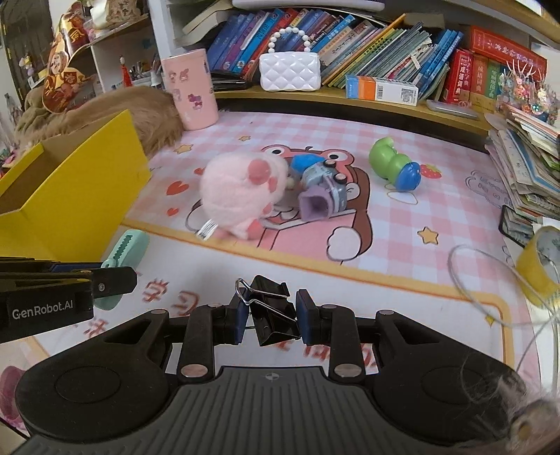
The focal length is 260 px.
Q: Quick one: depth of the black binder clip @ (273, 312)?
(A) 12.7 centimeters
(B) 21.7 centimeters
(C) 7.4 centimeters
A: A
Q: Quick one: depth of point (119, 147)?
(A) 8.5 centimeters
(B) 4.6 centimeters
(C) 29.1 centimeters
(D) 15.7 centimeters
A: C
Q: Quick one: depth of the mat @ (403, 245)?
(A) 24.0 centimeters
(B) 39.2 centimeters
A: A
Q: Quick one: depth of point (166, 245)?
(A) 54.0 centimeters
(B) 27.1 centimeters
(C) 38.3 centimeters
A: B
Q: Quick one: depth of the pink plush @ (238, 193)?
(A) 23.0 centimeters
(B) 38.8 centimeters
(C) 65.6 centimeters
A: A
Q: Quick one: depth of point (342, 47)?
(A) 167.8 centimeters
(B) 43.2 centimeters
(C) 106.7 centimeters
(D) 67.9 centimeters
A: B
